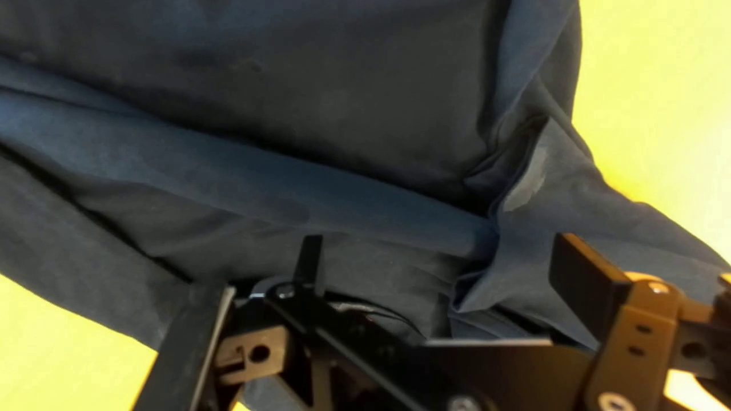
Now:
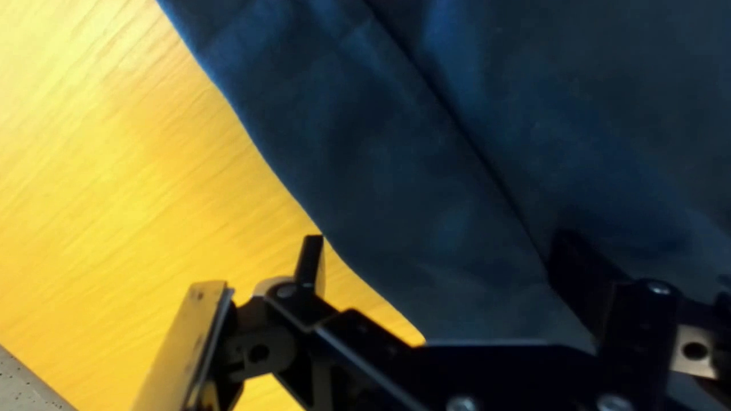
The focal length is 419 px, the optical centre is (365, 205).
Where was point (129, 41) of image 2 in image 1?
out of view
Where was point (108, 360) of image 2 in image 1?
out of view
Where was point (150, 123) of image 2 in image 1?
out of view
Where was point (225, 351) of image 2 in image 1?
on the gripper
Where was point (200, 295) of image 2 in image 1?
moved
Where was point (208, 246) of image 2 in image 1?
out of view
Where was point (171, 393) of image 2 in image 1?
on the gripper
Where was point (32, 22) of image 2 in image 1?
out of view
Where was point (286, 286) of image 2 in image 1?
on the gripper
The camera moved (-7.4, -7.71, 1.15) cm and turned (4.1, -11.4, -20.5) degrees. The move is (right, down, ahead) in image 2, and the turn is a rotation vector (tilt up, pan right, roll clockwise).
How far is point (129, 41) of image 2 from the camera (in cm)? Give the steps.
In image 1: out of view, so can't triangulate
Estimated depth ≈ 15.7 cm
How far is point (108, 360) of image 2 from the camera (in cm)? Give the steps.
In image 1: out of view, so can't triangulate
Estimated depth ≈ 24.9 cm
